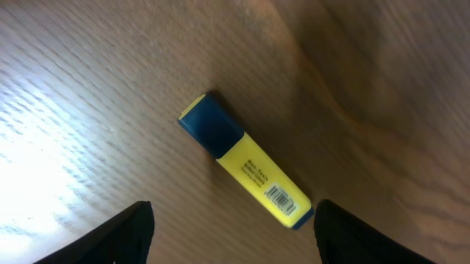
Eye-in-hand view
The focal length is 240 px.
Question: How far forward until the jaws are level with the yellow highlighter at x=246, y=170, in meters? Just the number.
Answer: 0.053

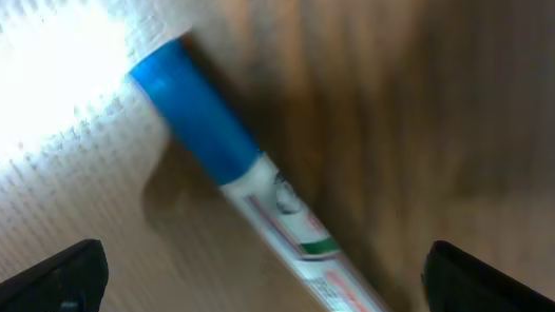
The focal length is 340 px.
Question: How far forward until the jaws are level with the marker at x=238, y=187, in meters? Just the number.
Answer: 0.010

